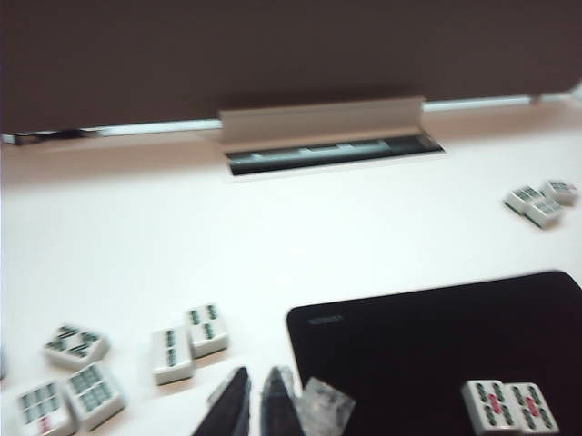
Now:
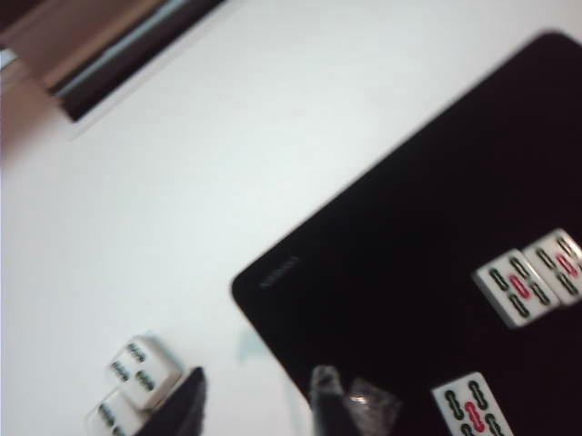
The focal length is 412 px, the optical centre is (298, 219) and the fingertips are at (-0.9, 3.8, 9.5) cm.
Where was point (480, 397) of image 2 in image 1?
out of view
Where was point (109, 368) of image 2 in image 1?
[188, 312]
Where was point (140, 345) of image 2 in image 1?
[216, 309]
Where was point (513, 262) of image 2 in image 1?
[494, 386]
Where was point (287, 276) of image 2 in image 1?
[330, 325]
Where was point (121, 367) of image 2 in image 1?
[196, 315]
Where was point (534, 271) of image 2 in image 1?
[507, 399]
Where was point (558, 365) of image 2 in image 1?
out of view
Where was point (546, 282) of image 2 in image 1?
[514, 410]
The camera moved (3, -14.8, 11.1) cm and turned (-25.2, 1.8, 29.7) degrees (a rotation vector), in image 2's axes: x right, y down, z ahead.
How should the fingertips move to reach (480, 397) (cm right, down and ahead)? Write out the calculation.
Same point in image 1: out of view, so can't triangulate
Depth by eye ~ 26.1 cm
Right of the camera ~ 11.4 cm
Down from the camera ~ 11.2 cm
From the fingertips = (right, down, depth) - fingertips = (11.4, 11.2, 26.1) - (-0.9, 3.8, 9.5) = (12.3, 7.4, 16.6) cm
Is that point where the fingertips would close? no
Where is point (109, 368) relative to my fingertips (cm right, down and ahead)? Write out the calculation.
Same point in image 1: (188, 312)
Lens distortion: small
Without the rotation = (188, 312) rotated by (25.2, -1.8, -29.7) degrees = (191, 181)
Shift in y = 181 - 368 = -187 px
Pixels from centre = 181 - 219 = -38 px
Depth = (focal length * move down - pixels from centre * move ahead) / shift = (412 * (-14.8) - (-38) * 11.1) / (-187) = (-6097.6 - (-421.8)) / (-187) = -5675.8 / (-187) = 30.4 cm
Right of the camera = (x - centre x) * depth / focal length = (109 - 298) * 30.4 / 412 = -13.9 cm
Down from the camera = (y - centre y) * depth / focal length = (368 - 219) * 30.4 / 412 = 11.0 cm
From the fingertips = (right, down, depth) - fingertips = (-13.9, 11.0, 30.4) - (-0.9, 3.8, 9.5) = (-13.0, 7.2, 20.9) cm
Is that point where the fingertips would close? no
